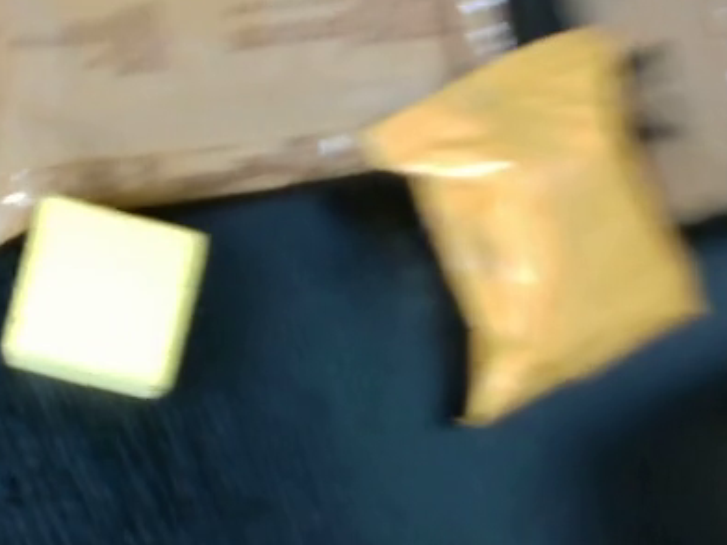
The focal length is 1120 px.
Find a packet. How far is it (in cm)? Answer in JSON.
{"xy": [546, 212], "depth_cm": 28.6}
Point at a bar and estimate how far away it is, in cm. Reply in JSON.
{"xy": [201, 93], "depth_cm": 27.7}
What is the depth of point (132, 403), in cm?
27.9
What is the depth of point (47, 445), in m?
0.273
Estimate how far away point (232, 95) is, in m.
0.279
